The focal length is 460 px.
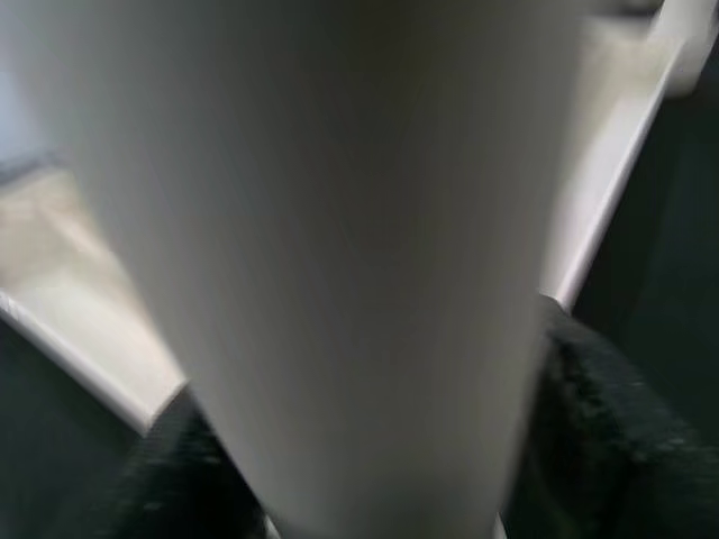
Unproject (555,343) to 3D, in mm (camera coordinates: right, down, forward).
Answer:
(30, 12, 71)

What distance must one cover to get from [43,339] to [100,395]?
0.149ft

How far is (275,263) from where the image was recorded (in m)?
0.051

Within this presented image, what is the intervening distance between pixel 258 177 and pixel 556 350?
52mm

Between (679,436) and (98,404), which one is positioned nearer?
(679,436)

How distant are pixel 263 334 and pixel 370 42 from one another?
3.5cm

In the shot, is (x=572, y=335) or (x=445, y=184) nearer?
(x=445, y=184)

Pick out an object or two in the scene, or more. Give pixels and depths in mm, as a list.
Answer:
- leg (337, 224): 48 mm

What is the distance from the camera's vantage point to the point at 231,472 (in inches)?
2.56

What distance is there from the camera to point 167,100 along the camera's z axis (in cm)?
4.5

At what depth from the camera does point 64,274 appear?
23.3 centimetres

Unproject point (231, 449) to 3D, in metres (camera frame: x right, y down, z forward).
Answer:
(-0.018, 0.026, 0.065)

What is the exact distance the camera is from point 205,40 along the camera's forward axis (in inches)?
1.63

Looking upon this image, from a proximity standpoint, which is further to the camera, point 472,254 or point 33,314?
point 33,314

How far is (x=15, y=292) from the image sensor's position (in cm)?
22.5

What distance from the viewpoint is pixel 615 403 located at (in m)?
0.061

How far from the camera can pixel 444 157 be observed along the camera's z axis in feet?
0.148

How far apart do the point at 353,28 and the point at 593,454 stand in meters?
0.061
